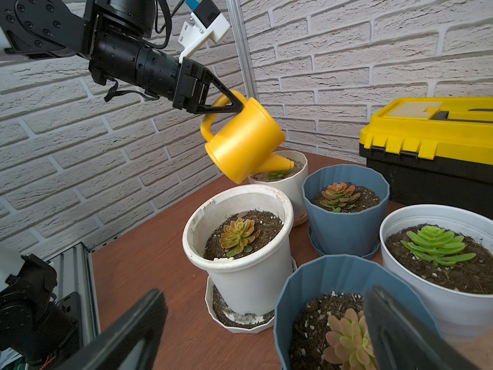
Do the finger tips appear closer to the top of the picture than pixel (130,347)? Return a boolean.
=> True.
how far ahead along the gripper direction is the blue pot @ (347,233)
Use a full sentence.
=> The forward offset of the blue pot @ (347,233) from the gripper's fingertips along the gripper's pointing direction is 18.9 centimetres.
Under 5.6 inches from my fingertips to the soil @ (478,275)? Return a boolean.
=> false
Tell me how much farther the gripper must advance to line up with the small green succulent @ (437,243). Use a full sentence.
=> Along where the gripper points, the separation between its tips and the small green succulent @ (437,243) is 12.4 centimetres.
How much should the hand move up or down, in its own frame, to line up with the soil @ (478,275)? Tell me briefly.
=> The gripper should go 9.7 centimetres down.
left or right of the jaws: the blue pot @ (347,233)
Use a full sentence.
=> To line up with the blue pot @ (347,233), the gripper must shift right.
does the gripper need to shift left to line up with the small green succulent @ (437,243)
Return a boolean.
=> false
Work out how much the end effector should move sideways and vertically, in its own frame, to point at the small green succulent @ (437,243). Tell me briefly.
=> Move 19.8 centimetres right and 7.9 centimetres down.
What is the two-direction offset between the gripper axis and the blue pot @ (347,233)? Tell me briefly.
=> You'd move 12.2 centimetres right and 11.9 centimetres down.
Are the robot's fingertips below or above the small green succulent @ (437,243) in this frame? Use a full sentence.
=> The robot's fingertips appear below the small green succulent @ (437,243) in the frame.
